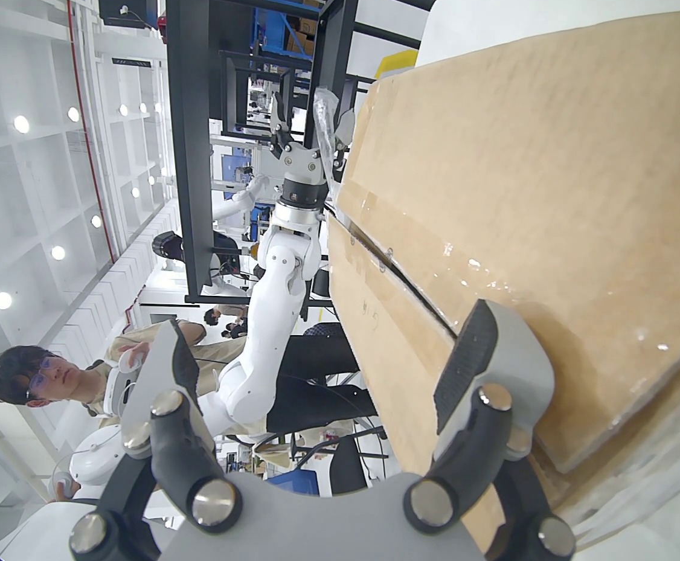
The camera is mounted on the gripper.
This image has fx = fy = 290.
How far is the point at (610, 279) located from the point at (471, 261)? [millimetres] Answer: 53
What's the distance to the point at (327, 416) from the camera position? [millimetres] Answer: 991
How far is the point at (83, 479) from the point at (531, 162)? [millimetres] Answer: 702
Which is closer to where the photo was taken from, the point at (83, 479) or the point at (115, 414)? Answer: point at (83, 479)
